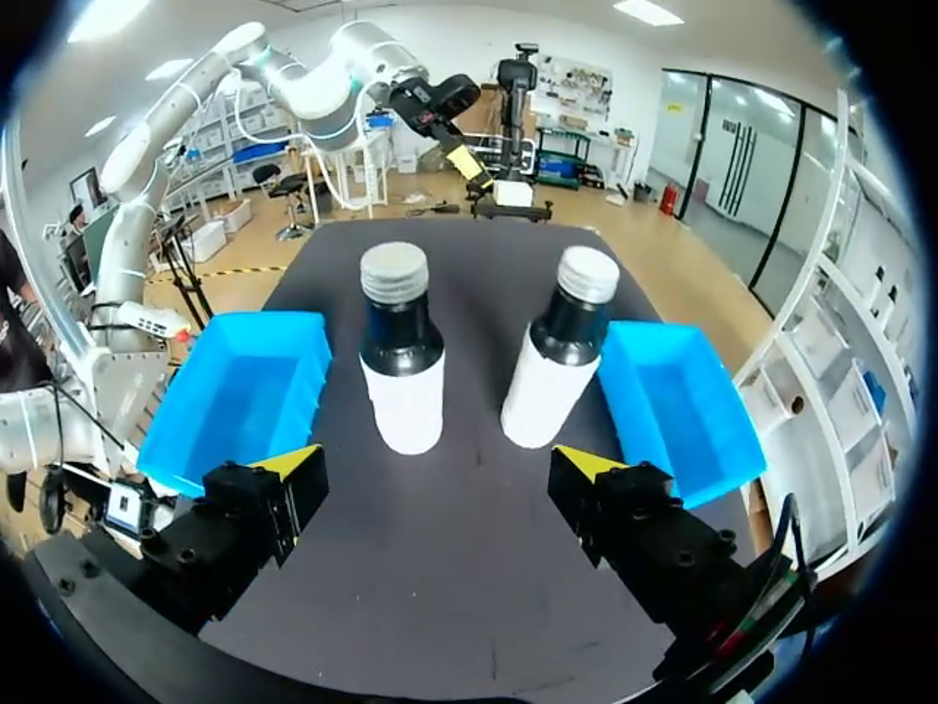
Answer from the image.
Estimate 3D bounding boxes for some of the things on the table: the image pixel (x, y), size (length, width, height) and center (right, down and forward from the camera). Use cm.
1. black and white bottle: [402, 351], [5.1, 4.8, 19.7], [-4.9, 2.5, 22.9] cm
2. black and white bottle: [560, 354], [5.1, 4.9, 19.6], [6.7, 2.1, 24.5] cm

